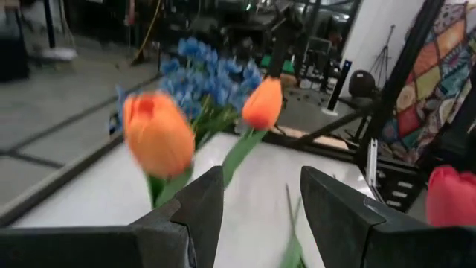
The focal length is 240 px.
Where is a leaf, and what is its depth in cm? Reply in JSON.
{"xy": [250, 138], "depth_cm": 22.8}
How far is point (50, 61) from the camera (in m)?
3.401
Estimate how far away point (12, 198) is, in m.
1.416
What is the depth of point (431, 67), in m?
3.003
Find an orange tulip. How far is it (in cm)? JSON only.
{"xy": [159, 135], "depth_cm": 10.8}
